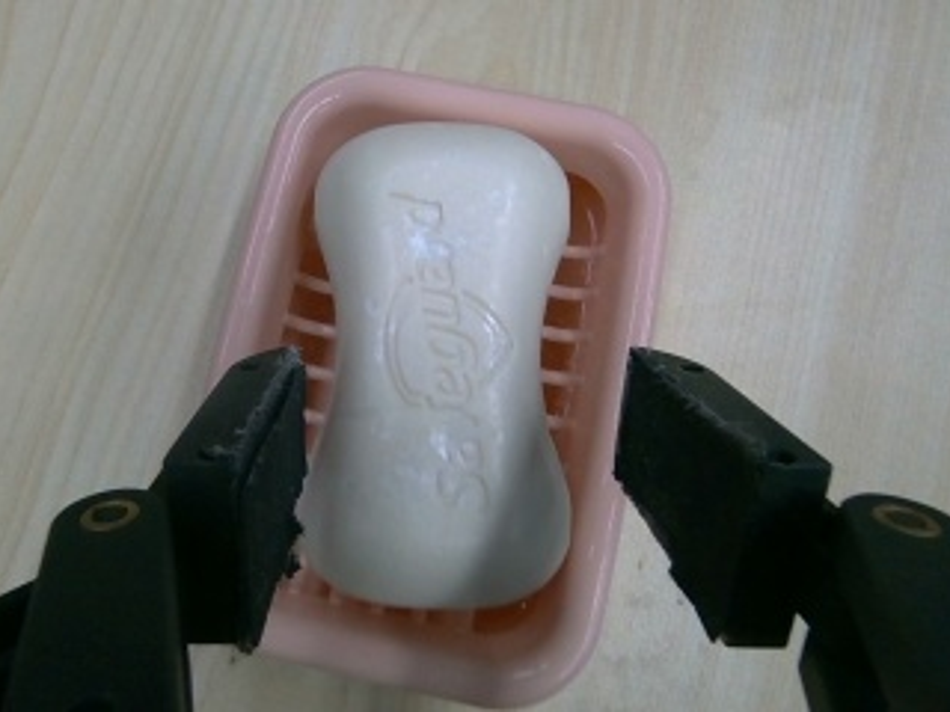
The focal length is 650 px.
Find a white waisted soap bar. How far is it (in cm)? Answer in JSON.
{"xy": [434, 499], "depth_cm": 11.0}
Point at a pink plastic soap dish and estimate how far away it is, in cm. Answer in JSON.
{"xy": [491, 657], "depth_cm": 12.1}
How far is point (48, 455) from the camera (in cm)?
16.0
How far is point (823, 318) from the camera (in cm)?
15.9
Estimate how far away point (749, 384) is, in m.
0.16
